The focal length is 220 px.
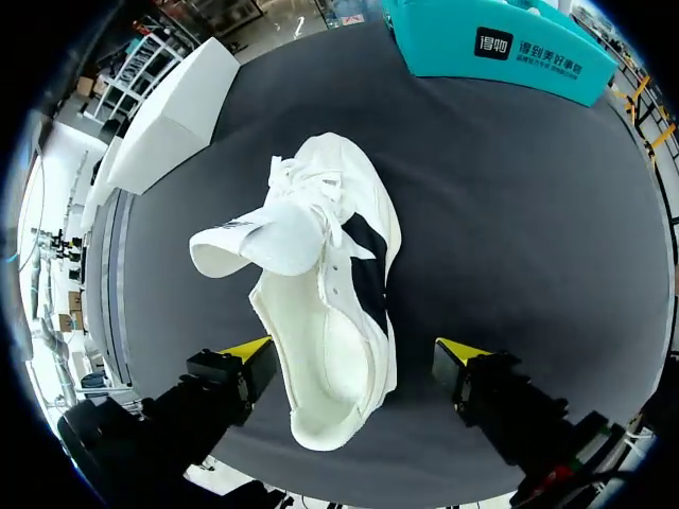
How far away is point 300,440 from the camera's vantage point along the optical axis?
115mm

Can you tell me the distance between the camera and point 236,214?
287 mm

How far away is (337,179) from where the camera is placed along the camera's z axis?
172 millimetres

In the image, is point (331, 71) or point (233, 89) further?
point (233, 89)

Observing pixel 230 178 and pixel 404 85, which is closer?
pixel 404 85

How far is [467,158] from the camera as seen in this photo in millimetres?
217

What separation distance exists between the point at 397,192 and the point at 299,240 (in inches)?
6.24

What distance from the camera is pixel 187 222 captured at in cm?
32.1

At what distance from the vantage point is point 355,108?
259mm

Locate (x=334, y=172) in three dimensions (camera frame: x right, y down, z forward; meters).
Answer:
(-0.017, -0.074, 0.175)

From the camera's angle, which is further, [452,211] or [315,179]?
[452,211]

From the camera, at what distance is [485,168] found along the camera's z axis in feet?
0.694

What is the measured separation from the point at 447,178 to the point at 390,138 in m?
0.085

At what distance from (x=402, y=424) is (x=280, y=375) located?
16.1 cm

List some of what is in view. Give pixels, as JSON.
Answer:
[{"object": "shoe", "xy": [334, 319]}]

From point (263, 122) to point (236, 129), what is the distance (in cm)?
6.9

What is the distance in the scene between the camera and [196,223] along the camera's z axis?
31.2cm

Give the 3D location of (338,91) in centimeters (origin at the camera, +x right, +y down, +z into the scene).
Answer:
(-2.5, -26.0, 27.0)
